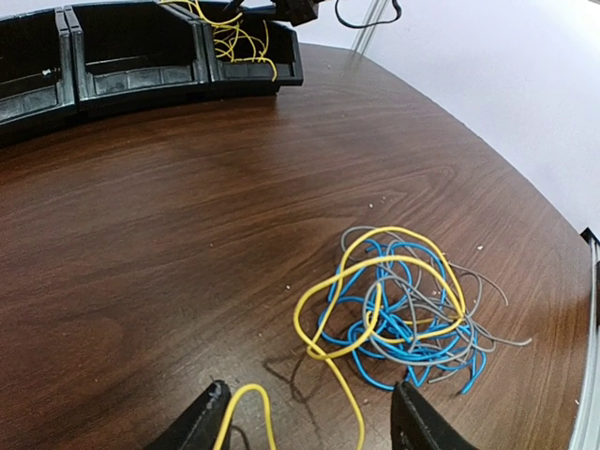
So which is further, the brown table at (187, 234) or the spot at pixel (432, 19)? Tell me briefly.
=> The spot at pixel (432, 19) is the more distant one.
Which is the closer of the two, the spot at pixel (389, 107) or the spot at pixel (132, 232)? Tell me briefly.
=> The spot at pixel (132, 232), by the look of it.
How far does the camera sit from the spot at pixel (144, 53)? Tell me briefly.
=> Roughly 12.6 inches.
